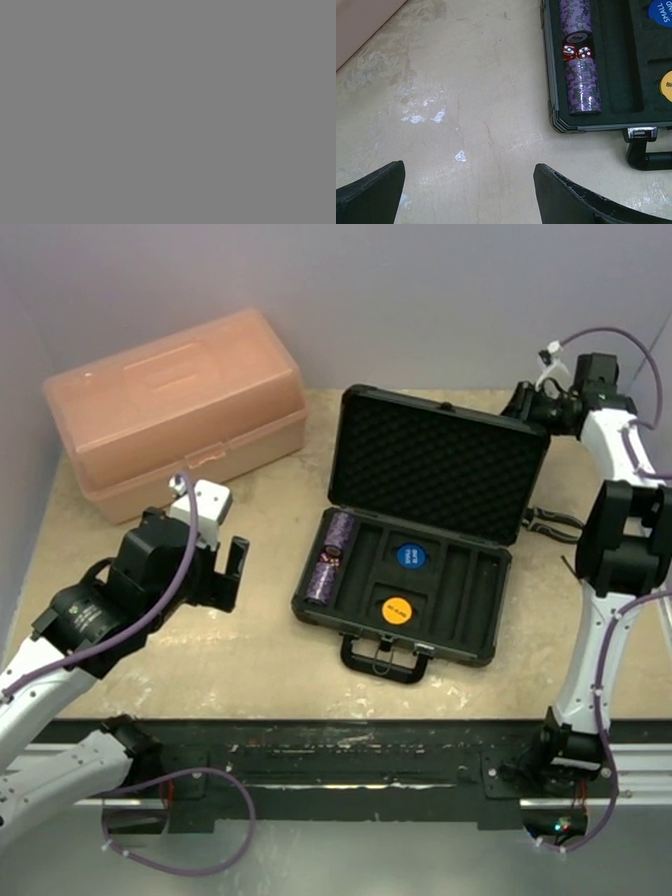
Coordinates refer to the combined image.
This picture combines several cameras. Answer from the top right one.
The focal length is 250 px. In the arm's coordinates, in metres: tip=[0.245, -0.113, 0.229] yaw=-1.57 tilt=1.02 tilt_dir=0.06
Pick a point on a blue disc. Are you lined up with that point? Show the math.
Blue disc: pixel (667, 10)
Going straight down, the gripper lands at: (490, 169)
Offset right in the image ≈ 0.248 m
Offset up in the image ≈ 0.216 m
Image right, in the arm's axes = (cos(yaw), sin(yaw)) = (cos(-1.57), sin(-1.57)) = (0.001, -1.000)
Image up, in the arm's axes = (-sin(yaw), cos(yaw)) = (1.000, 0.001)
Move = offset right × image right + offset up × image up = 0.248 × (0.001, -1.000) + 0.216 × (1.000, 0.001) = (0.216, -0.248) m
Goal = tip + move = (0.245, -0.113) + (0.216, -0.248) = (0.461, -0.361) m
Distance to move = √(0.216² + (-0.248)²) = 0.329 m
Lined up (within 0.02 m)? 0.329 ≥ 0.02, so no
